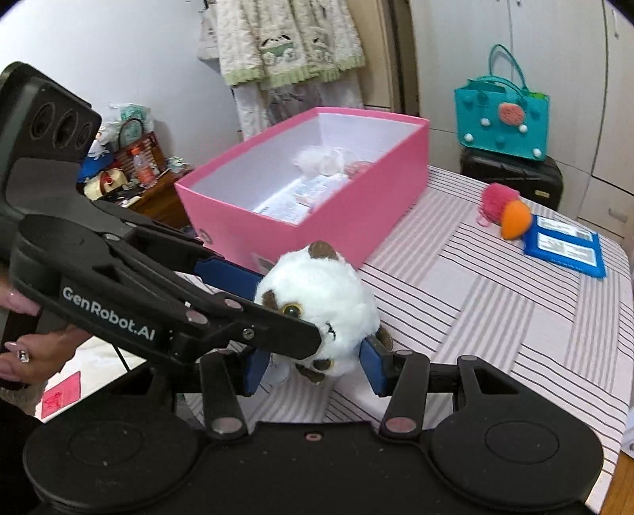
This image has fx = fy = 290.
<question>Compute the depth of the surface at (x=163, y=218) in camera coordinates. Reply in plain English.</question>
<answer>Looking through the camera, the surface at (x=163, y=218) is about 1094 mm away.</answer>
<question>How far is the surface at (x=346, y=99) from where the picture was taken? Reply in plain English.</question>
<answer>Along the camera's viewing axis, the surface at (x=346, y=99) is 1145 mm out.</answer>
<question>What's the distance to the surface at (x=201, y=128) from the camera position? Reply in plain English.</question>
<answer>The surface at (x=201, y=128) lies at roughly 1378 mm from the camera.</answer>
<question>In terms of depth, which comes first from the camera: the surface at (x=458, y=274) or the surface at (x=404, y=414)? Reply in plain English.</question>
<answer>The nearer to the camera, of the surface at (x=458, y=274) and the surface at (x=404, y=414), is the surface at (x=404, y=414).</answer>
<question>How far from the camera would you say the surface at (x=369, y=192) is? Reply in plain English.</question>
<answer>Along the camera's viewing axis, the surface at (x=369, y=192) is 284 mm out.</answer>
<question>How far apart are the surface at (x=404, y=414) and the surface at (x=458, y=274) in real space, point to point? Reply in plain English.</question>
<answer>In the real scene, the surface at (x=404, y=414) and the surface at (x=458, y=274) are separated by 278 mm, point to point.</answer>
<question>Depth of the surface at (x=89, y=382) from the viewer? Reply in plain English.</question>
<answer>The camera is separated from the surface at (x=89, y=382) by 527 mm.</answer>
